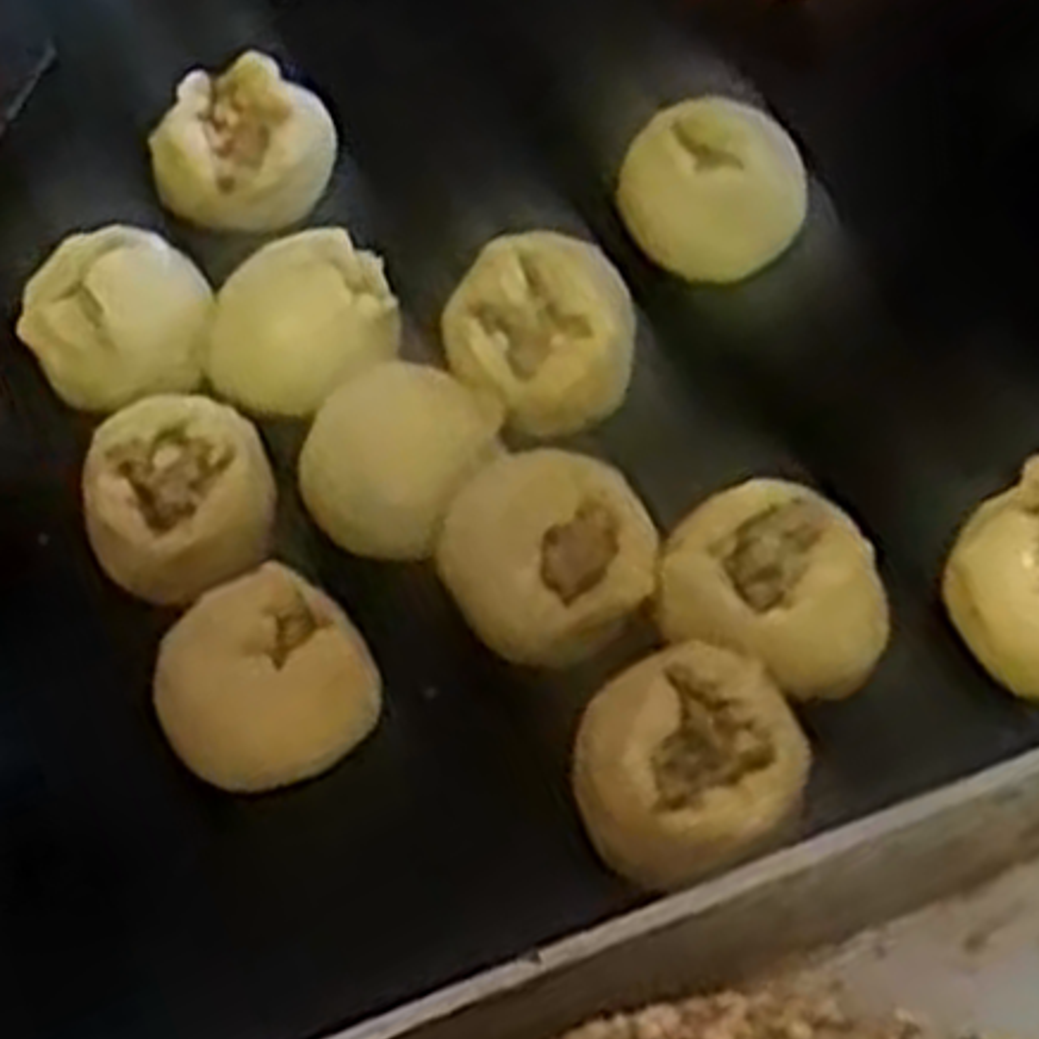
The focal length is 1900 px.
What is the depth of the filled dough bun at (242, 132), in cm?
82.2
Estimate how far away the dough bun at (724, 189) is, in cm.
78.5
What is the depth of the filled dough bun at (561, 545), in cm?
68.8
